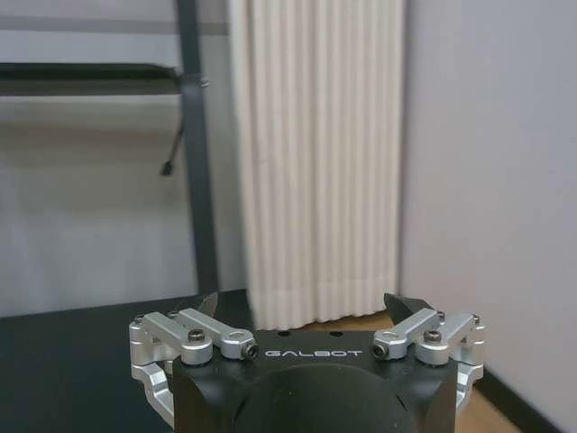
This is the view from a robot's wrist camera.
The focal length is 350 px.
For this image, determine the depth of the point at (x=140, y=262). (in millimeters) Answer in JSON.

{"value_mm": 877}

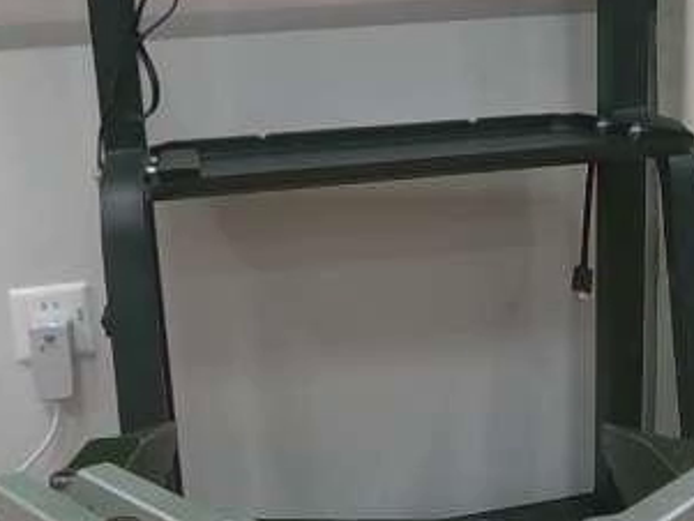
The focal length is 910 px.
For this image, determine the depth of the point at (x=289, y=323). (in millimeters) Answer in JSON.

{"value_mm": 1070}

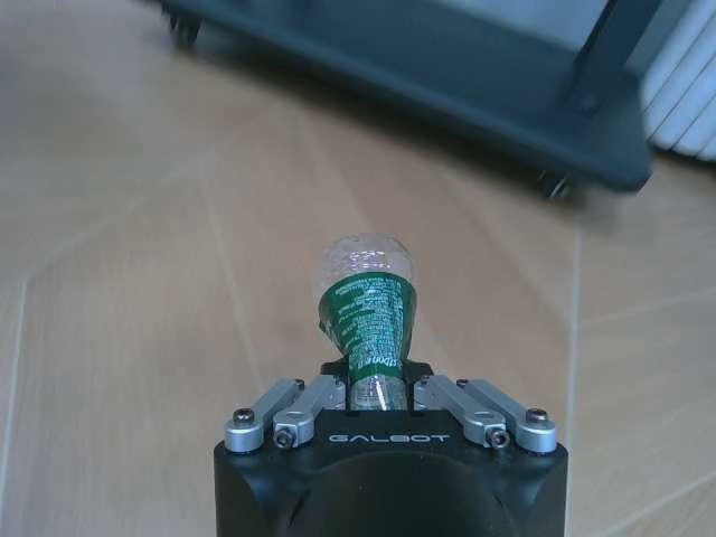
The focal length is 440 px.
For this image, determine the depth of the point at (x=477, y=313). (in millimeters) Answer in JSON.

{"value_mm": 381}

